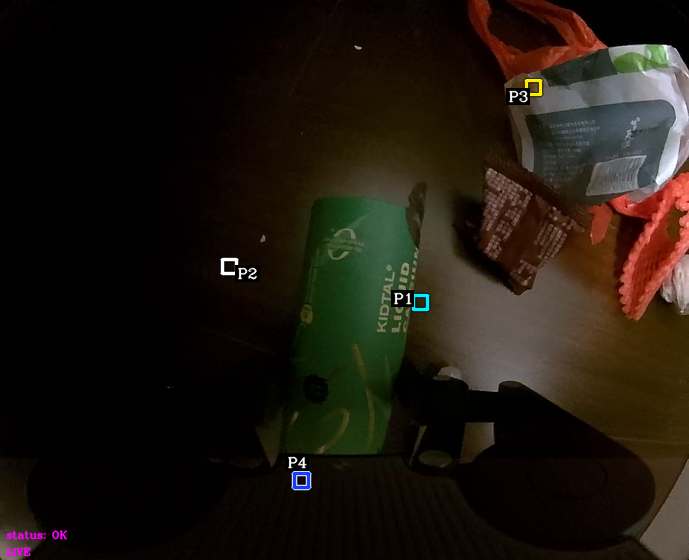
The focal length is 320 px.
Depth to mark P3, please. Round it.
That's 13 cm.
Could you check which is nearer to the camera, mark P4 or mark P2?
Mark P4, by the look of it.
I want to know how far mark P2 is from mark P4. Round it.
14 cm
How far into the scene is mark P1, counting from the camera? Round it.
The depth is 17 cm.
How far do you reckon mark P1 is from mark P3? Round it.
Roughly 14 cm.
